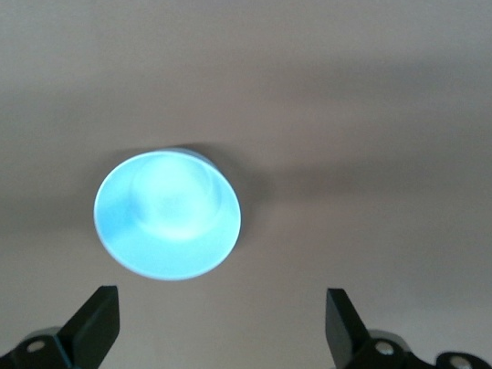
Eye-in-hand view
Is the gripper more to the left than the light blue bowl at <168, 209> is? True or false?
False.
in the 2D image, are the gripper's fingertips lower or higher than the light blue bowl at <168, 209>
Lower.
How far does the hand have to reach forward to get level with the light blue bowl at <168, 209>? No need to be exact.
7 in.
